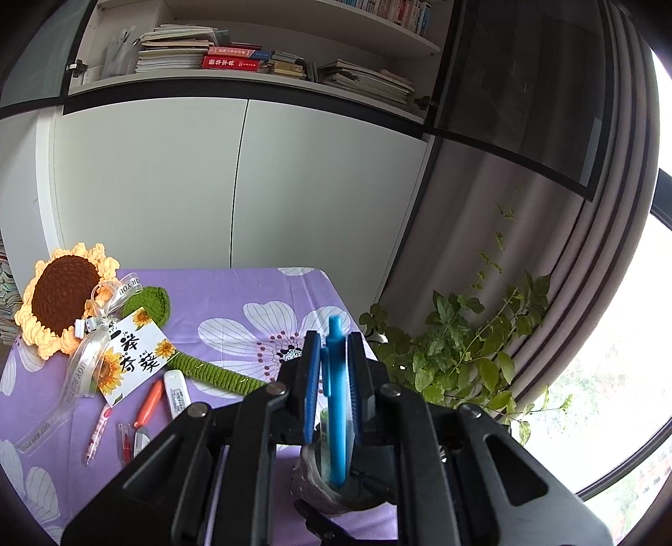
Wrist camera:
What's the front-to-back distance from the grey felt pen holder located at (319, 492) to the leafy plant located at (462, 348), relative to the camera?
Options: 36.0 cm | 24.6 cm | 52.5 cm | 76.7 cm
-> 36.0 cm
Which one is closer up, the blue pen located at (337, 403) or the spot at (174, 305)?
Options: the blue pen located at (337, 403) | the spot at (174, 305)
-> the blue pen located at (337, 403)
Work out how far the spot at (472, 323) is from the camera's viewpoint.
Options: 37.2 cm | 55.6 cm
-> 55.6 cm
